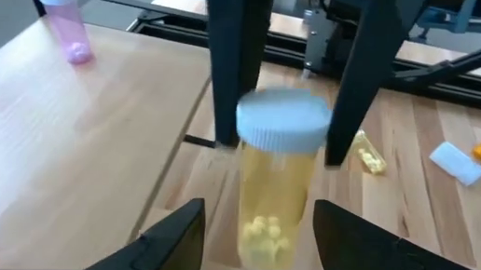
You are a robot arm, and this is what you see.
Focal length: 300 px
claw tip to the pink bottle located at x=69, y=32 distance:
10 inches
